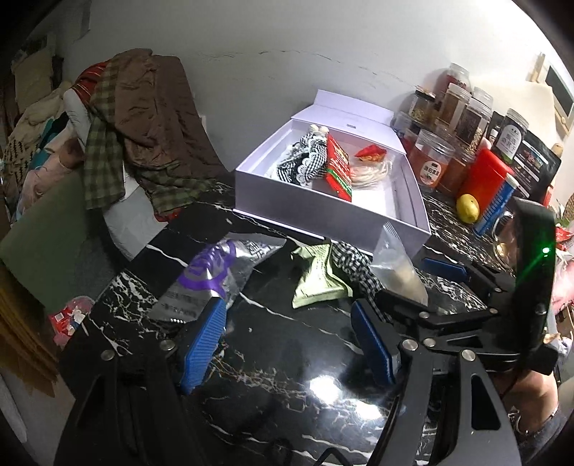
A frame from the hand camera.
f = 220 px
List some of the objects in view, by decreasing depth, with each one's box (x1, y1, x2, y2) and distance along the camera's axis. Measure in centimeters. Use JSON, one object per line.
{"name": "brown jacket", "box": [115, 49, 226, 178], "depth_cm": 51.1}
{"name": "clear spice jar", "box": [409, 86, 436, 125], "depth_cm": 40.5}
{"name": "white cardboard box", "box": [235, 90, 431, 257], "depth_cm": 40.1}
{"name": "clear spice jar", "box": [437, 150, 475, 197], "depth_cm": 33.8}
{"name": "clear spice jar", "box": [408, 130, 455, 192], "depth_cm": 33.3}
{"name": "yellow lemon", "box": [456, 194, 480, 224], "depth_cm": 31.0}
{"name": "red food packet", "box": [354, 144, 387, 162], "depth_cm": 31.0}
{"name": "red food packet", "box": [326, 134, 352, 202], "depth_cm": 27.6}
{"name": "green snack packet", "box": [292, 244, 353, 309], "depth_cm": 19.0}
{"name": "clear plastic pouch", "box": [369, 222, 428, 306], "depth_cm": 17.1}
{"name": "silver purple snack bag", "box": [148, 233, 286, 323], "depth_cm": 15.9}

